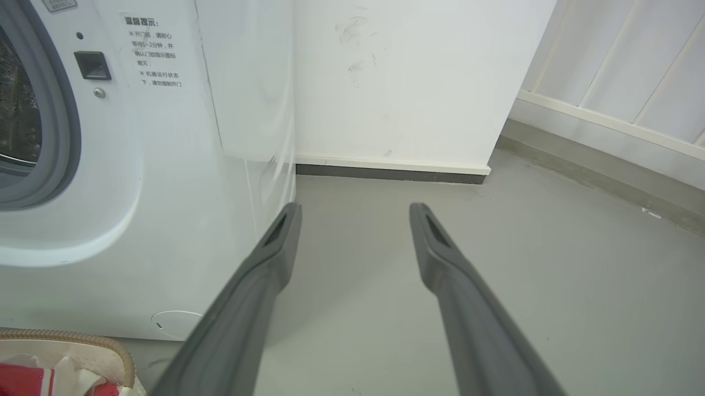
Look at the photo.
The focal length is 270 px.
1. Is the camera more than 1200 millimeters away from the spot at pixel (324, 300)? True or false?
False.
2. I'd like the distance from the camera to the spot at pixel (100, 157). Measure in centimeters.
26.5
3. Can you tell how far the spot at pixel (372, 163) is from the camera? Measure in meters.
0.927
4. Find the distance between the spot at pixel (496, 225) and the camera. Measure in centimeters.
83.1
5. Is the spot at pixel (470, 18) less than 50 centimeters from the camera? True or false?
False.
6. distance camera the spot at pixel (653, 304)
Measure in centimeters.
62.9
